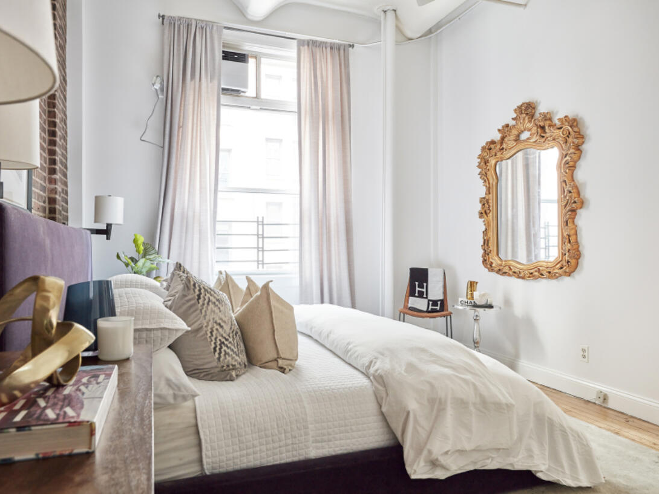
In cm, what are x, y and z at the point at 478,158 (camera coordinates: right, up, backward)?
(134, 80, -421)

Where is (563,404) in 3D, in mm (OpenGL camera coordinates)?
(1509, -1021, -3027)

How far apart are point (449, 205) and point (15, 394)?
4399 mm

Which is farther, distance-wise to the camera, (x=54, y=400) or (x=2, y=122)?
(x=2, y=122)

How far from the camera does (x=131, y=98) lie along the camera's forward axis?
392 centimetres

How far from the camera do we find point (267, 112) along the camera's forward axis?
450cm

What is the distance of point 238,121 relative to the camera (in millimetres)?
4438

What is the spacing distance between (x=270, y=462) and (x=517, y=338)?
9.45 ft

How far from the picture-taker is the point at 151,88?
13.0 ft

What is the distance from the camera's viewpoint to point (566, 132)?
10.8 feet

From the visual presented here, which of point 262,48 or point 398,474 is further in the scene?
point 262,48

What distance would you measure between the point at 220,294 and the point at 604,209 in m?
2.59

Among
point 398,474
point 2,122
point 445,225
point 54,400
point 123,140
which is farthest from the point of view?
point 445,225

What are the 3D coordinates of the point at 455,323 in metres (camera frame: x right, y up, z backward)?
(1.24, -0.76, -4.61)

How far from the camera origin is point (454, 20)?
4566mm

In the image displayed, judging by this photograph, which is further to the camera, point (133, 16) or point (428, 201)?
point (428, 201)

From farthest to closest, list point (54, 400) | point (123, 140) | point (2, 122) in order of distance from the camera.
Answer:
point (123, 140)
point (2, 122)
point (54, 400)

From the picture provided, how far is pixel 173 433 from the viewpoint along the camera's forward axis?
1372 millimetres

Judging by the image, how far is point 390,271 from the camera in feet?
14.8

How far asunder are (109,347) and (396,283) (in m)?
3.90

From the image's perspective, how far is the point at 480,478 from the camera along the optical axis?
166 centimetres

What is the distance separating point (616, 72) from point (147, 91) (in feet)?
11.7

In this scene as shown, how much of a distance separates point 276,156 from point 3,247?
364 centimetres
